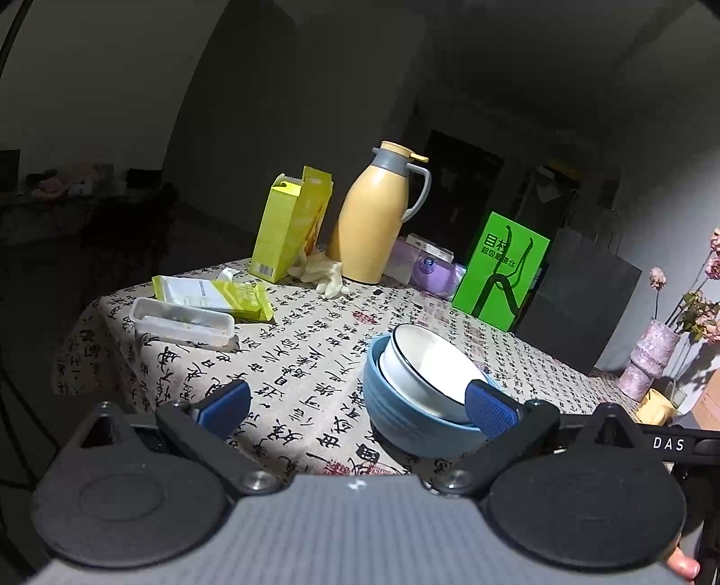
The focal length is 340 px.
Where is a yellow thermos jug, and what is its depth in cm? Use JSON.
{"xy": [374, 216], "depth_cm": 71.3}
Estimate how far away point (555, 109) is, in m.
2.857
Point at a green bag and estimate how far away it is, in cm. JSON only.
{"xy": [500, 270], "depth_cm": 84.0}
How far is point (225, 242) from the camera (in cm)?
299.9
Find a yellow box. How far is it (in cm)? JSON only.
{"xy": [288, 225], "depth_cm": 53.2}
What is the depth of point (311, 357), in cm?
40.5
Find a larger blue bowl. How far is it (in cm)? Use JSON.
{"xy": [405, 419], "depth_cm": 26.1}
